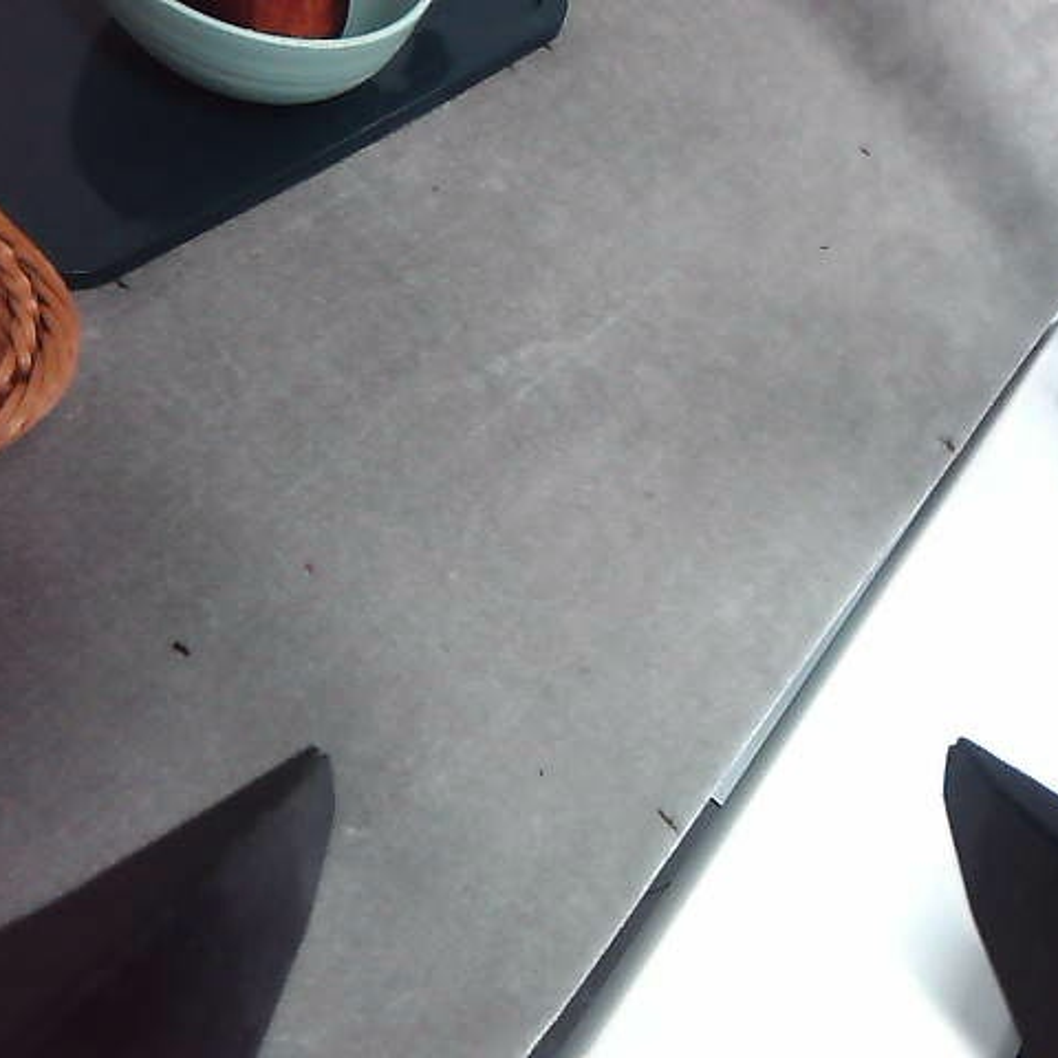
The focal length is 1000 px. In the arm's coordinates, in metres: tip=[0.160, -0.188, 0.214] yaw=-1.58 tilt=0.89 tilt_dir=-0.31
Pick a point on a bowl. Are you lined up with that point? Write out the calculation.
Bowl: pixel (232, 60)
Going straight down, the gripper lands at: (413, 933)
Gap right in the picture ≈ -0.090 m
Gap up in the picture ≈ 0.244 m
Picture right, in the arm's axes = (cos(yaw), sin(yaw)) = (cos(-1.58), sin(-1.58)) = (-0.009, -1.000)
Picture up, in the arm's axes = (-sin(yaw), cos(yaw)) = (1.000, -0.009)
Move = gap right × picture right + gap up × picture up = -0.090 × (-0.009, -1.000) + 0.244 × (1.000, -0.009) = (0.245, 0.088) m
Goal = tip + move = (0.160, -0.188) + (0.245, 0.088) = (0.405, -0.100) m
Distance to move = √(0.245² + 0.088²) = 0.260 m
Lined up (within 0.02 m)? 0.260 ≥ 0.02, so no
